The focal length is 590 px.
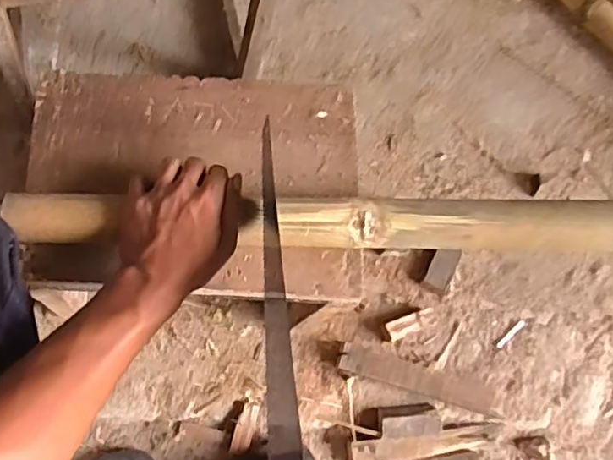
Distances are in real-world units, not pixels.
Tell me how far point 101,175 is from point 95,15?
0.41 metres

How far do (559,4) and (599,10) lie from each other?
0.05 metres

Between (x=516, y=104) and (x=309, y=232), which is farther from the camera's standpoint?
(x=516, y=104)

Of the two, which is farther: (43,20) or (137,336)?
(43,20)

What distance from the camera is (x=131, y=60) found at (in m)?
0.82

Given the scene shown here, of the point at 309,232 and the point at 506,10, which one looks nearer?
the point at 309,232

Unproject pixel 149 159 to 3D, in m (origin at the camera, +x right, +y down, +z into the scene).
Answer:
(-0.156, -0.070, 0.561)

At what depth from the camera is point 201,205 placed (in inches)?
18.55

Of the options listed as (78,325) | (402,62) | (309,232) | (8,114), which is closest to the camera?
(78,325)

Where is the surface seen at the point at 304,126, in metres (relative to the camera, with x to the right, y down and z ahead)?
(-0.007, -0.103, 0.605)

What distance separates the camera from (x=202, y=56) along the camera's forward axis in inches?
33.57

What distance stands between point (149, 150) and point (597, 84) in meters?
0.69

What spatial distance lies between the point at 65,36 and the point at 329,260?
54.8cm

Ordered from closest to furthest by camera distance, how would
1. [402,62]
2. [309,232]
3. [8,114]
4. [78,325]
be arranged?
[78,325], [309,232], [8,114], [402,62]

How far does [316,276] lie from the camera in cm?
55.9

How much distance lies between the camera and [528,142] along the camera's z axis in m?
0.92

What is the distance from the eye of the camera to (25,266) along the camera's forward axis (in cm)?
49.4

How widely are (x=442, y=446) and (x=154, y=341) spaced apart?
14.57 inches

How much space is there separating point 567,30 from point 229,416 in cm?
74.3

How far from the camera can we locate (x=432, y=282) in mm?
806

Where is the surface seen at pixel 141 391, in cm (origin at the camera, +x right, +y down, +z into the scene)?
(-20.4, 20.0, 69.6)

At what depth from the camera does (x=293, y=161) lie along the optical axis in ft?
1.93

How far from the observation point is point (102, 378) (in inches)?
14.55
